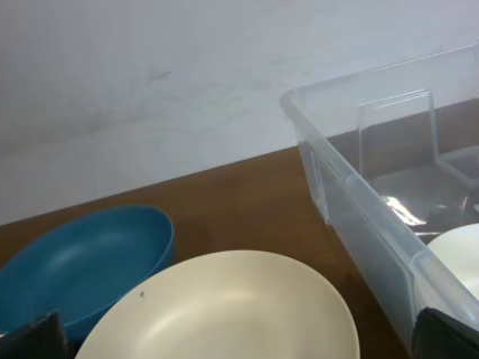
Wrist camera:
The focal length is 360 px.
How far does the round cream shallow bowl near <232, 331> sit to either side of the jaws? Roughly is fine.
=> Close to 0.01 metres to the left.
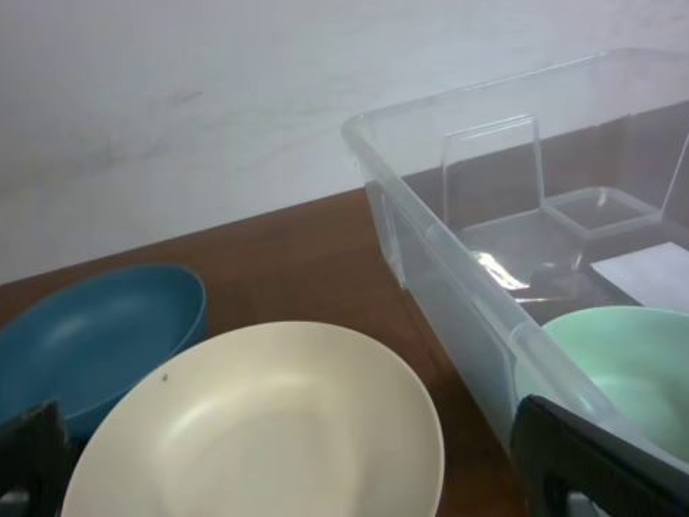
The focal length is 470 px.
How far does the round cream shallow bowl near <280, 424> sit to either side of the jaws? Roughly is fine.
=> Close to 0.01 metres to the left.
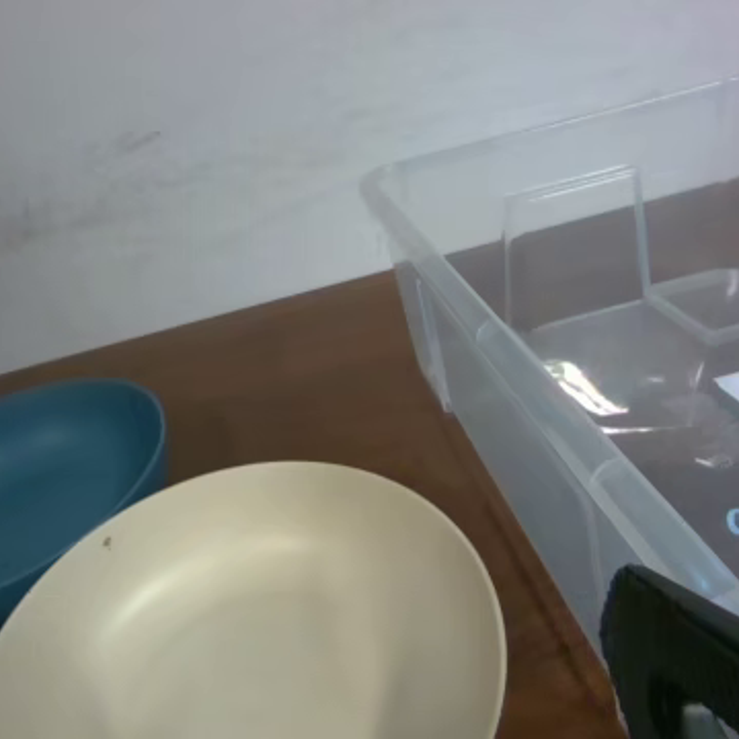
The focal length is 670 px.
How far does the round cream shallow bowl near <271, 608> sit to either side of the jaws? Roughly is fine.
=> Close to 0.01 metres to the left.
